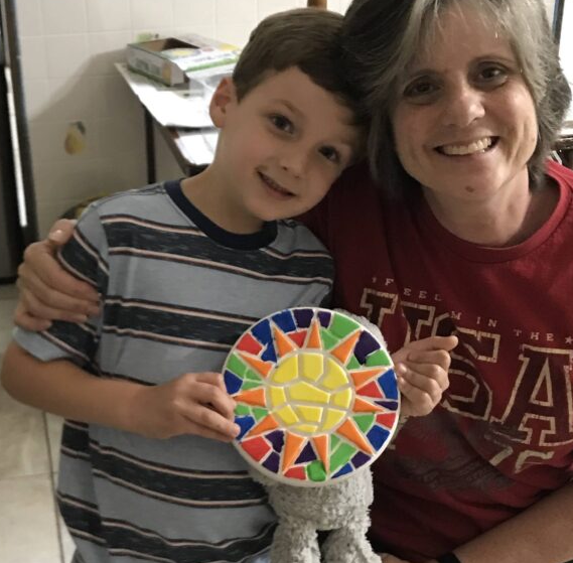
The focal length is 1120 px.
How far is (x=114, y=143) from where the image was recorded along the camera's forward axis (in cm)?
310

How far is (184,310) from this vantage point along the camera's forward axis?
1.15 m

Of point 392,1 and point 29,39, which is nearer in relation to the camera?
point 392,1

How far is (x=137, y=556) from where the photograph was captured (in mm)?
1191

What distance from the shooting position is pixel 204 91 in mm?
2557

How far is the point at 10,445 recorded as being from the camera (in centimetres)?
253

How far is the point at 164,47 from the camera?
2809mm

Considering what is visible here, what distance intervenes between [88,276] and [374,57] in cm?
37

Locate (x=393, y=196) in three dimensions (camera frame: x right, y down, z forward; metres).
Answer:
(0.13, -0.10, 1.33)

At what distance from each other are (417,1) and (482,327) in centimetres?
38

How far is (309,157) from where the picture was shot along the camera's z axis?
116 centimetres

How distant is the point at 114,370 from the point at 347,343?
0.80 feet

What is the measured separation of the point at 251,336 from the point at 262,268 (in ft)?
0.29

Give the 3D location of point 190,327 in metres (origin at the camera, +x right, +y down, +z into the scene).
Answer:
(-0.10, 0.05, 1.16)

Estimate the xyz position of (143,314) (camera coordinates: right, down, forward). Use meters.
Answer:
(-0.14, 0.03, 1.14)

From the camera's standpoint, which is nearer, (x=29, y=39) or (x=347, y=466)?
(x=347, y=466)

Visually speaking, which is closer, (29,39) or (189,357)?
(189,357)

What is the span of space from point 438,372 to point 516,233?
0.26m

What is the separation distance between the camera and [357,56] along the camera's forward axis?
1158 millimetres

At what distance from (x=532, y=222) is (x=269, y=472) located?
0.45m

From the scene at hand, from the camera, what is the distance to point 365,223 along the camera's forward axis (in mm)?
1337
